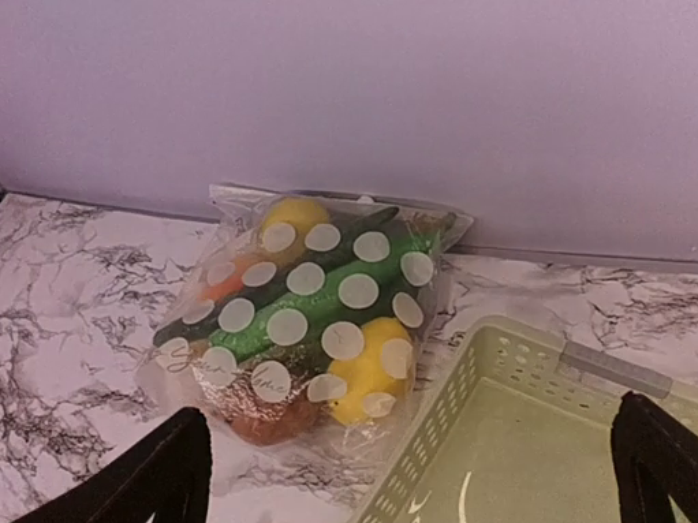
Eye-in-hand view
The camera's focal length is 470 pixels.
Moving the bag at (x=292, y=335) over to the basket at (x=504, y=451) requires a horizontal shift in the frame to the right.
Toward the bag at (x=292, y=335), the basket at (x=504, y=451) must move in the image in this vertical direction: up.
